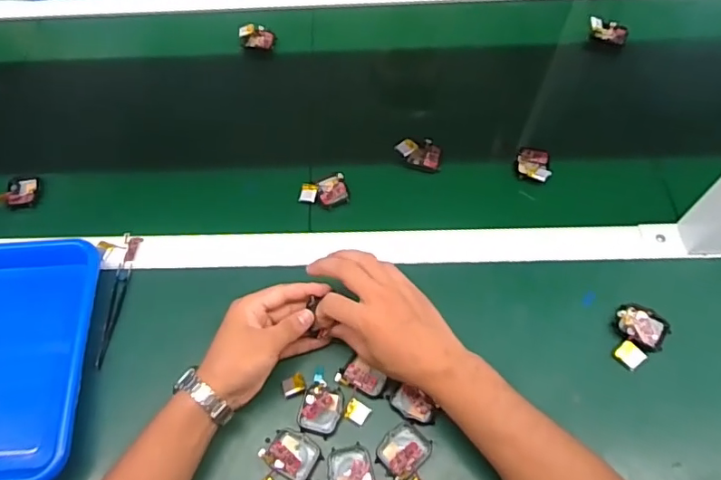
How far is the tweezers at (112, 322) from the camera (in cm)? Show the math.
Edges: (125, 265), (98, 369)
Actual size across the view ≈ 11.4 cm
Apparent size = sqrt((125 - 98)^2 + (369 - 265)^2) = 107 px
Focal length ≈ 530 px
Distance = focal length * actual size / apparent size = 530 * 11.4 / 107 = 56.5 cm
